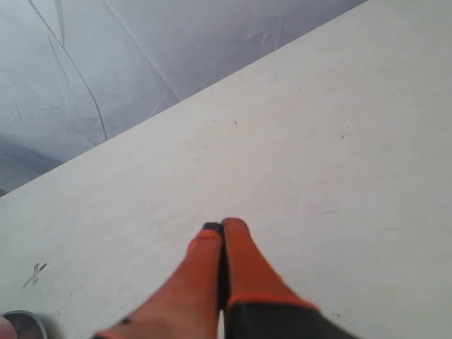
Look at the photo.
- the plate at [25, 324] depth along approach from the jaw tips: 228 millimetres
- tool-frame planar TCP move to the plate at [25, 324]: Left: 240 millimetres / down: 269 millimetres
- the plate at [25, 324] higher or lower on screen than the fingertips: Lower
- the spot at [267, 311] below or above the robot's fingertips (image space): Below
